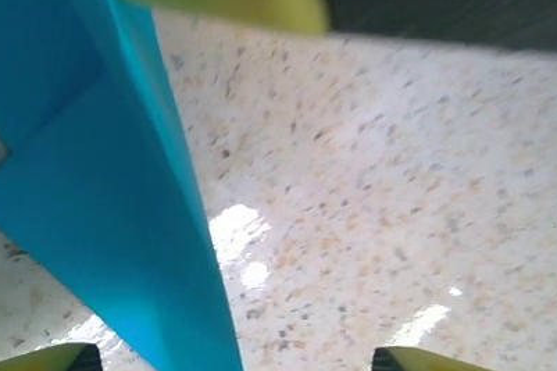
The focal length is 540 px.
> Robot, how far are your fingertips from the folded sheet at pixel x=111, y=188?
48 mm.
